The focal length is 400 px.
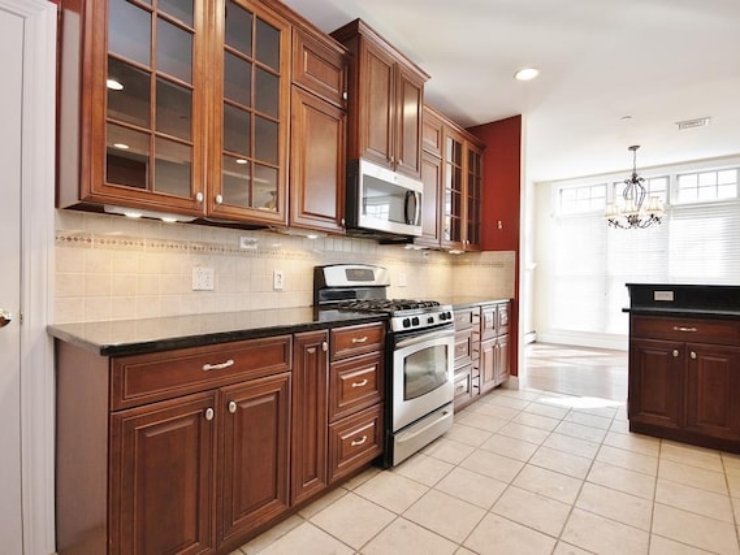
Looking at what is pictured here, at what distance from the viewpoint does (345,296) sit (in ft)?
9.37

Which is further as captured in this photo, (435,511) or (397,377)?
(397,377)

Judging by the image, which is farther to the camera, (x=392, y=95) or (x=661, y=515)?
(x=392, y=95)

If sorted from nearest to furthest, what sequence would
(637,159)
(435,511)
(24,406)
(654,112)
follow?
(24,406)
(435,511)
(654,112)
(637,159)

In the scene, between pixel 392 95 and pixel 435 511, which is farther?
pixel 392 95

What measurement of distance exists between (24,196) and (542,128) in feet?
14.8

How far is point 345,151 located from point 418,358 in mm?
1362

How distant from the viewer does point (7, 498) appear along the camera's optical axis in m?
1.46

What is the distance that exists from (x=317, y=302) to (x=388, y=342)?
0.65 meters

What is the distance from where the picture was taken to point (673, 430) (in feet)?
9.32

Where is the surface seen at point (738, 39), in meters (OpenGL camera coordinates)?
(2.41, 1.56, -2.71)

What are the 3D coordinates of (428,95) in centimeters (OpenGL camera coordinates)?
(52, 163, -358)

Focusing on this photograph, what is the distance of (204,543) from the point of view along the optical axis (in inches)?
56.0

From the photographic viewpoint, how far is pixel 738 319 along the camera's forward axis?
2608 mm

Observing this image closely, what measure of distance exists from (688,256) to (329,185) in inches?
227

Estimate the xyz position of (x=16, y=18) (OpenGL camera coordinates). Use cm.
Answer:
(-135, 99, -147)

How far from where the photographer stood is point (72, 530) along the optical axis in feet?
4.67

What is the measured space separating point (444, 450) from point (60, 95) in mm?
2721

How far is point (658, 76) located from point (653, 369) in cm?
227

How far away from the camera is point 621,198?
6197 mm

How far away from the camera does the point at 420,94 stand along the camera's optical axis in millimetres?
3018

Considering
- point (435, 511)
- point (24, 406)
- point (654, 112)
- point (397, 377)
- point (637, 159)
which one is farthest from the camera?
point (637, 159)

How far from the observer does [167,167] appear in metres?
1.61
